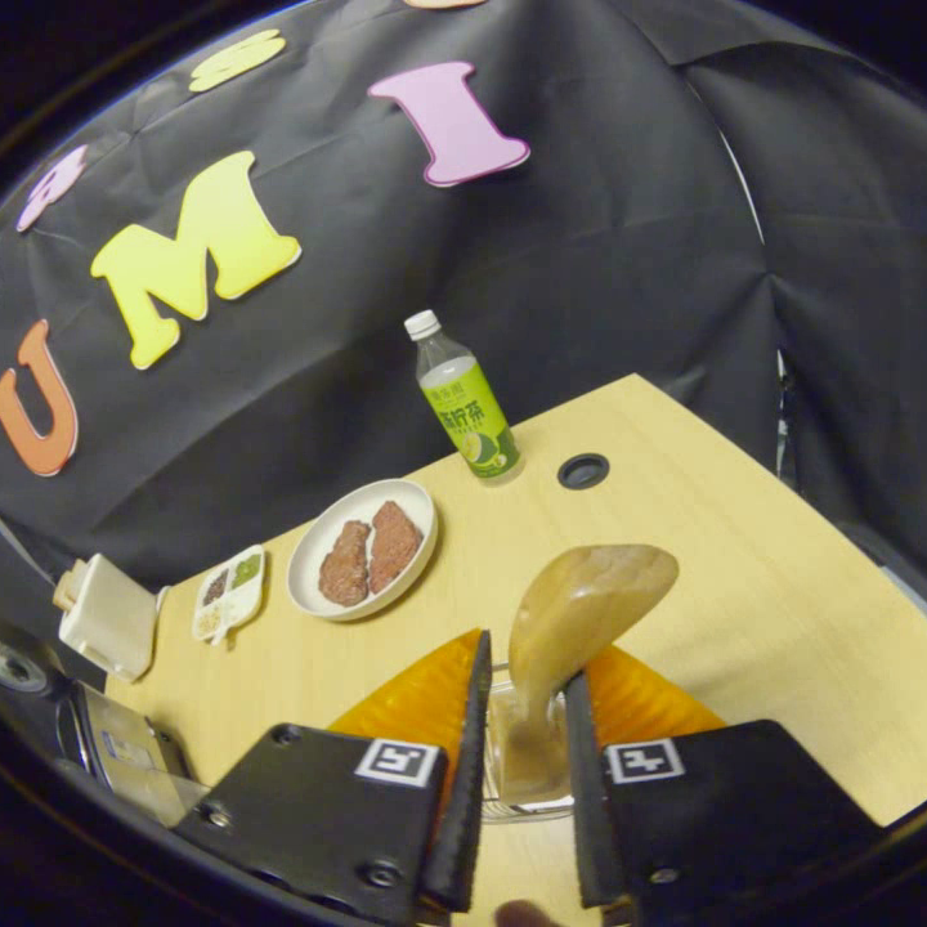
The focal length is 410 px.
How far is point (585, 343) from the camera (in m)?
0.63
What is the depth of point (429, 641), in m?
0.31
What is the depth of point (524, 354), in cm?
61.6
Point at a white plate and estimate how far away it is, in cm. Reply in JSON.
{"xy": [304, 567], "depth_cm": 43.3}
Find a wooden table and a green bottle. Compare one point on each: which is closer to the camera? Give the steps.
Wooden table: pixel (779, 618), depth ≈ 21.3 cm
Green bottle: pixel (464, 406), depth ≈ 38.3 cm
Depths: 21.3 < 38.3
Closer: wooden table
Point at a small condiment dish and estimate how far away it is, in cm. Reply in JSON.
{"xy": [227, 589], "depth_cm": 46.2}
